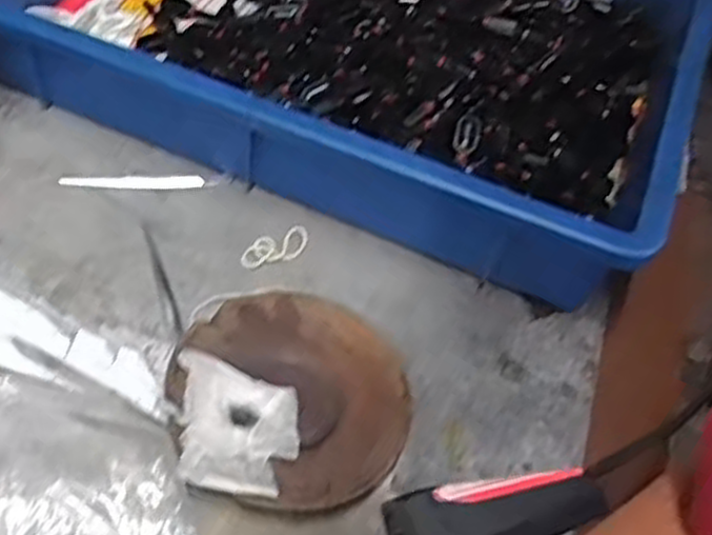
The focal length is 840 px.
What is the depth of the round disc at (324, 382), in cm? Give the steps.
Edge pixels: (178, 353), (399, 353)
Actual span ≈ 10.8 cm
Apparent span = 399 - 178 = 221 px
Depth = focal length * actual span / apparent span = 840 * 10.8 / 221 = 41.0 cm
